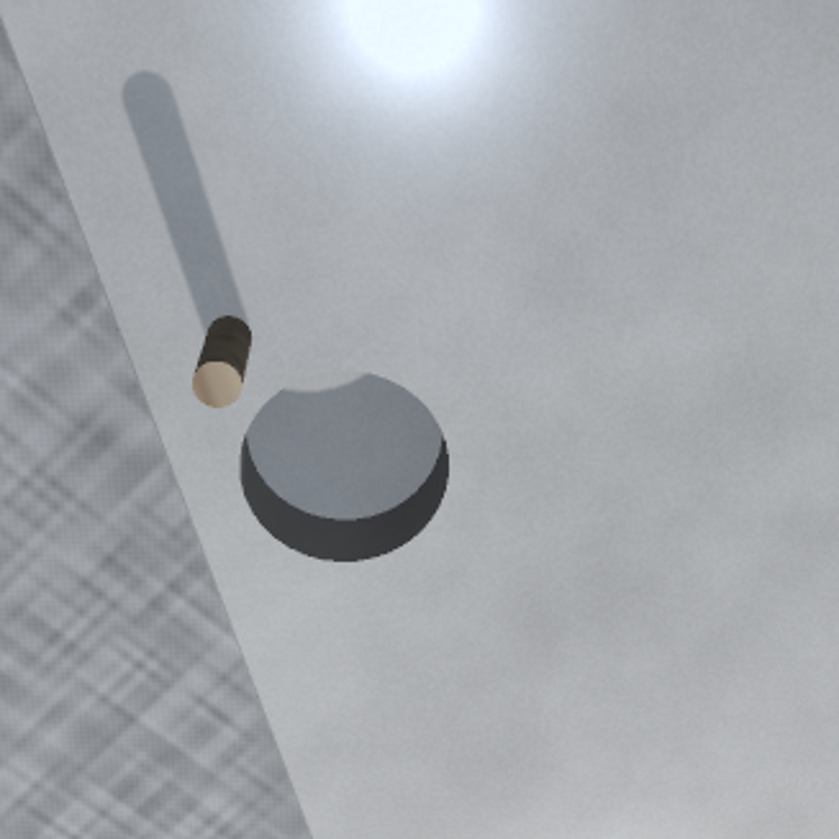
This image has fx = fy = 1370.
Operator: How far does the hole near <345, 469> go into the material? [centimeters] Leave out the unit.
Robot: 1.7
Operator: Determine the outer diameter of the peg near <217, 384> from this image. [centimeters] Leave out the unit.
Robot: 0.7
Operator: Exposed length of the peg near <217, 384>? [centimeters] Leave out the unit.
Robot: 2.3
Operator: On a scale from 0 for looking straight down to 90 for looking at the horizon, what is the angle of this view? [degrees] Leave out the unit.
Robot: 21
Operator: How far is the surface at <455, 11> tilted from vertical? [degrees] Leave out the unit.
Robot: 90
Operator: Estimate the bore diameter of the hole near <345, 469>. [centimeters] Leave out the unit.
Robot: 3.5
